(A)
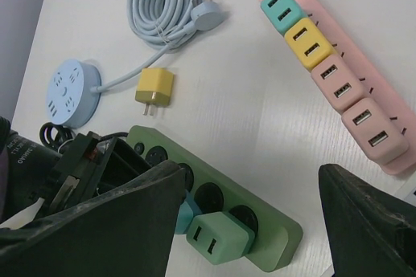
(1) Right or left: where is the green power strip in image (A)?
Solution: right
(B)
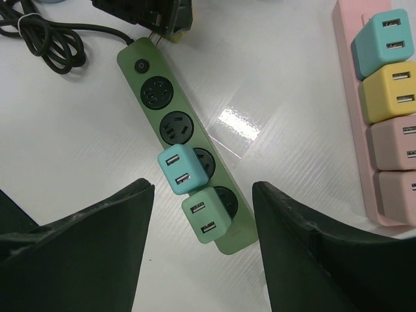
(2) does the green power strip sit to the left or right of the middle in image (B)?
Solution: left
